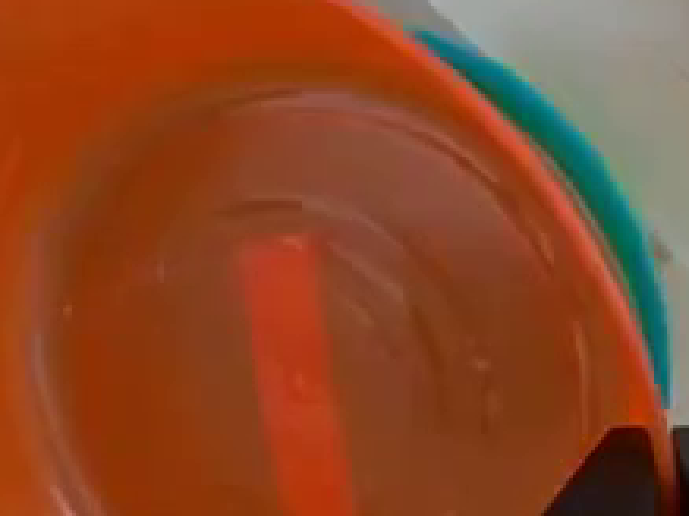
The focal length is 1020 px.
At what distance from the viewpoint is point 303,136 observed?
13.6 cm

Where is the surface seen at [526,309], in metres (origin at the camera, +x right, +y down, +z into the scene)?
(0.024, 0.007, 0.129)

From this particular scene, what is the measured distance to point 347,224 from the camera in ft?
0.45

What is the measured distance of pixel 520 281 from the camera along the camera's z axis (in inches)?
5.06

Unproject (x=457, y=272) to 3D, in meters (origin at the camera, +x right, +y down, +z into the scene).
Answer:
(0.015, 0.002, 0.132)

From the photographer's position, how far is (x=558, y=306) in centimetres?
12.7

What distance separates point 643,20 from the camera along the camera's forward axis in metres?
0.20

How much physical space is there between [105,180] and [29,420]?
3.6 centimetres

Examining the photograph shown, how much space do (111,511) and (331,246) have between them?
0.05 meters

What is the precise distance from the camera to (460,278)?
0.13 m

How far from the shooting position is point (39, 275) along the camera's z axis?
15.1cm

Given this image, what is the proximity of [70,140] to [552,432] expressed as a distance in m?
0.07

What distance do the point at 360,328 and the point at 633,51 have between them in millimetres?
101

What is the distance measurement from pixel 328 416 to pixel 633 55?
10.8cm

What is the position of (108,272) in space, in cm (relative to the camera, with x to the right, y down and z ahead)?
(-3.1, 0.2, 14.9)

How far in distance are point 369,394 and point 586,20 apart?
0.11 meters

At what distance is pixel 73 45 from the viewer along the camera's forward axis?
5.21 inches

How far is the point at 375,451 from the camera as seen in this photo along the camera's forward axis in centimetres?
13.9
